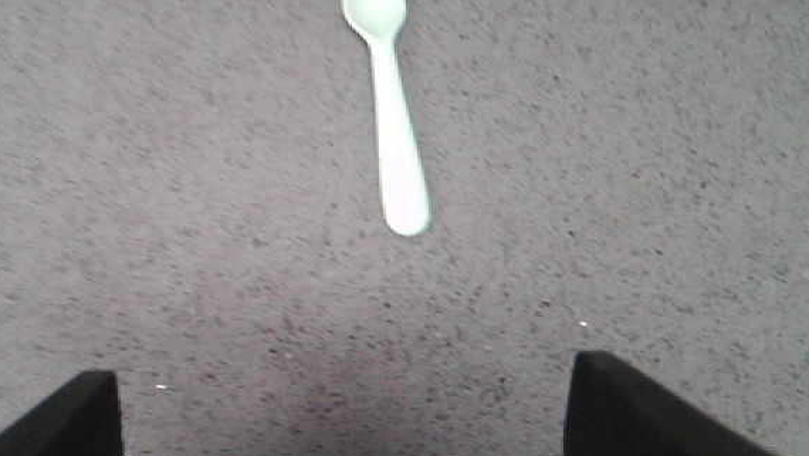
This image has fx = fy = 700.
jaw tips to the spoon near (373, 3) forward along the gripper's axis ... 279 millimetres
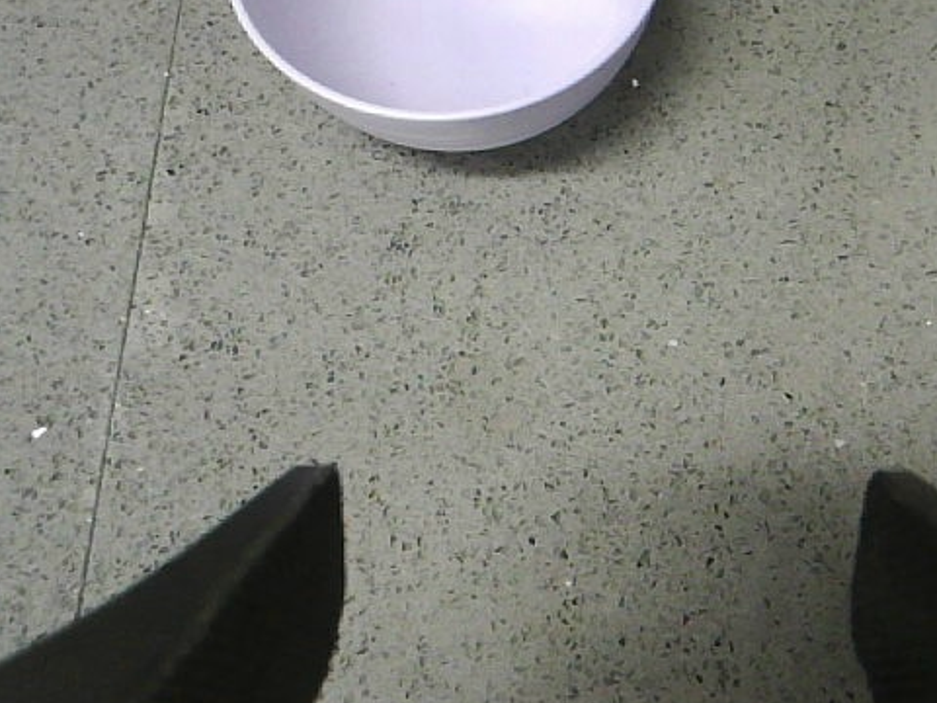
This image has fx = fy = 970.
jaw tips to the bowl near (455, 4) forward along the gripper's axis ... 254 millimetres
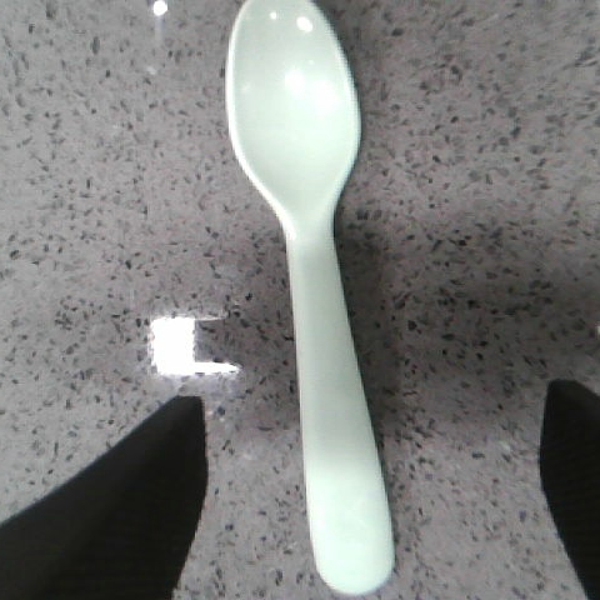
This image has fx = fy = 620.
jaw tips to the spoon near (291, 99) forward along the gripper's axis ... 57 millimetres
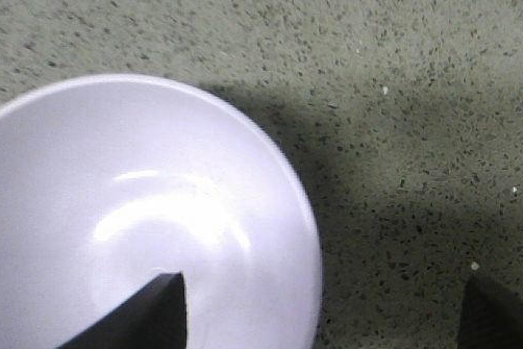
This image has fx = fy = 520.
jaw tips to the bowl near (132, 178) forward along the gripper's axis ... 97 millimetres
